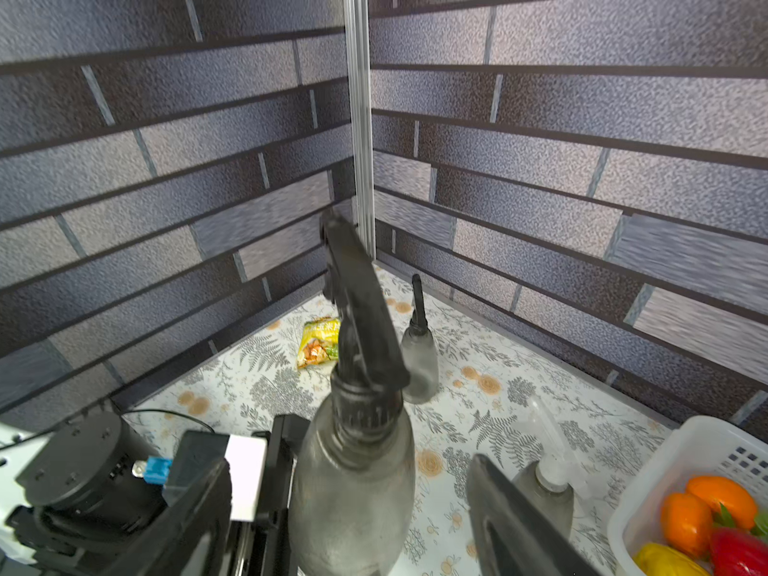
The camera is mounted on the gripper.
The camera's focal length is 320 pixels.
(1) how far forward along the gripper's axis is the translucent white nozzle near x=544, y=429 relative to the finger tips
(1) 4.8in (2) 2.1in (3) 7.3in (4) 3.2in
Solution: 3
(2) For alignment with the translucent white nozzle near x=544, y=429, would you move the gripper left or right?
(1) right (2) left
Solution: 1
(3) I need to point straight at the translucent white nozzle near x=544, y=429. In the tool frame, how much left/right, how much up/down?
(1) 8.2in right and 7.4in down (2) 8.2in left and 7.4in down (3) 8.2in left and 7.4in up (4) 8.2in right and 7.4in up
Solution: 1
